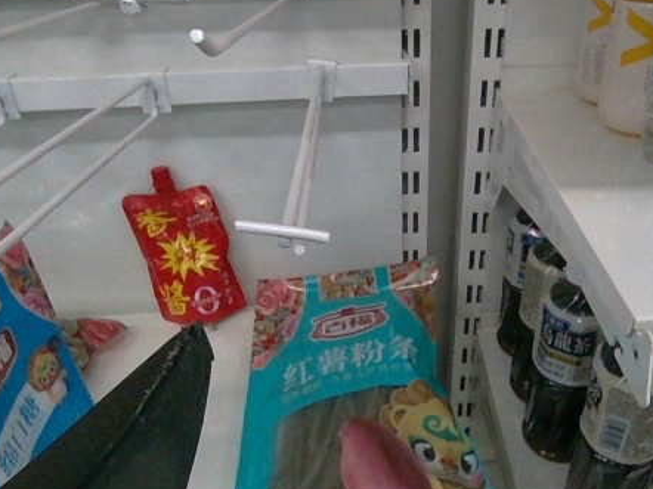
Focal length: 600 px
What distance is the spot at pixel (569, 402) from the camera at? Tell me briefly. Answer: The spot at pixel (569, 402) is at a depth of 49.3cm.
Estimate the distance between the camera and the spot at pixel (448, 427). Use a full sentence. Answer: From the lens, the spot at pixel (448, 427) is about 46.9cm away.
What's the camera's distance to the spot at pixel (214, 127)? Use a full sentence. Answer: The camera sees the spot at pixel (214, 127) at a depth of 57.0cm.
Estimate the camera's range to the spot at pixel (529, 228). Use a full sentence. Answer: The estimated depth of the spot at pixel (529, 228) from the camera is 56.1cm.
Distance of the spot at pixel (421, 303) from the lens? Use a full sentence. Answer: By my estimate, the spot at pixel (421, 303) is 60.7cm from the camera.
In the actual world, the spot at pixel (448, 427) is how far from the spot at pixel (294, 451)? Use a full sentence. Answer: The actual distance between the spot at pixel (448, 427) and the spot at pixel (294, 451) is close to 12.2cm.
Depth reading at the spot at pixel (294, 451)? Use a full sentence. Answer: The range from the camera to the spot at pixel (294, 451) is 47.2cm.
